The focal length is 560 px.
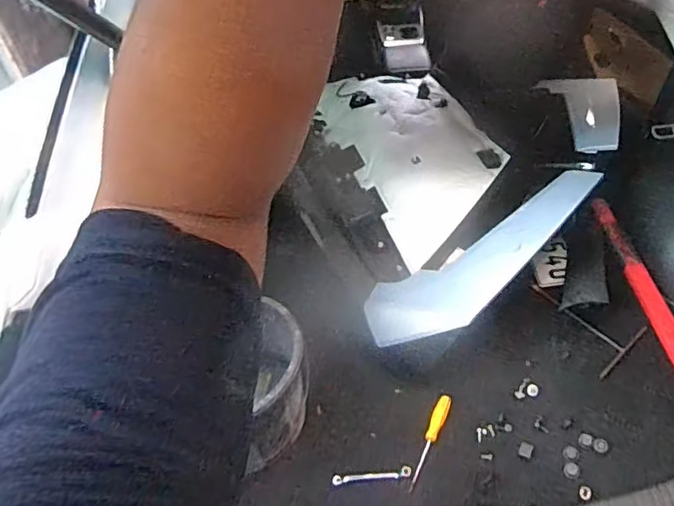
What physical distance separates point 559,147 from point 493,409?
0.643m

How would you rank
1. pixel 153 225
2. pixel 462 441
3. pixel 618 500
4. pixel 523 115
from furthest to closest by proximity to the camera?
1. pixel 523 115
2. pixel 462 441
3. pixel 618 500
4. pixel 153 225

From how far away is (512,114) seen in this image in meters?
1.540

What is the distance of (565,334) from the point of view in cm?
114.1

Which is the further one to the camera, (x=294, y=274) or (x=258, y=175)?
(x=294, y=274)

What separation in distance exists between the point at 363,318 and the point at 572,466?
47.8 cm

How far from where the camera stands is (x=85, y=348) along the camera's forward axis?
277mm

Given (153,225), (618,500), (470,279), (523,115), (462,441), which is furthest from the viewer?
(523,115)

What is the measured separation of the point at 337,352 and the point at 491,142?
0.700 meters

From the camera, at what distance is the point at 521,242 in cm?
112.3

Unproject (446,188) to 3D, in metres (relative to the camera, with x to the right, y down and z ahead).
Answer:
(0.277, -0.164, 1.375)

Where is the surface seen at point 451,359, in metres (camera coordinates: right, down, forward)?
(0.229, 0.205, 1.107)

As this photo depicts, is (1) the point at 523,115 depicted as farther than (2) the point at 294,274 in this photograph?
Yes

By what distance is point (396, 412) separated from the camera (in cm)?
110.2

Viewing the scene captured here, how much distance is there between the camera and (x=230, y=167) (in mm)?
309

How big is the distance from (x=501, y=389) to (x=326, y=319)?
1.230 ft

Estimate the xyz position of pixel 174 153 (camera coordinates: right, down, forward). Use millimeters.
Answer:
(-77, -51, 294)

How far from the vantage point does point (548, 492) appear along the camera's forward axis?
95.7 centimetres

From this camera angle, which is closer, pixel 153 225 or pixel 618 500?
pixel 153 225

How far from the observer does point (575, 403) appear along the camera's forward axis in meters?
1.037

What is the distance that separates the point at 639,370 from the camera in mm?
1059

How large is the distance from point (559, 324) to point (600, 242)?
24.4 cm

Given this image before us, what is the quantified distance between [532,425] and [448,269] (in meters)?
0.348
